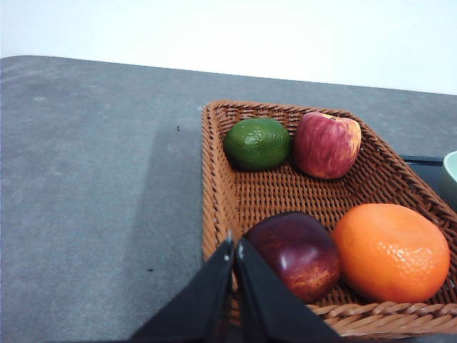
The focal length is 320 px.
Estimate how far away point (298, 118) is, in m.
0.410
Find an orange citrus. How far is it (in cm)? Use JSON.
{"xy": [390, 251], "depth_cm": 20.9}
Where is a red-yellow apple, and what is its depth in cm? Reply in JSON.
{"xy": [327, 144], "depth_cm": 33.4}
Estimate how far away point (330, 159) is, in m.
0.338
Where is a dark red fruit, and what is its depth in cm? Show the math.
Position in the image: (300, 254)
Edges: (271, 216), (331, 287)
Size in pixels = sqrt((331 - 271)^2 + (287 - 216)^2) = 93 px
Physical size: about 5.7 cm
Distance = focal length * physical size / size in pixels = 320 * 5.7 / 93 = 19.6 cm
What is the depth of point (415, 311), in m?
0.176
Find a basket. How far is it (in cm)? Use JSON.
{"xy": [214, 179], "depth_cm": 25.5}
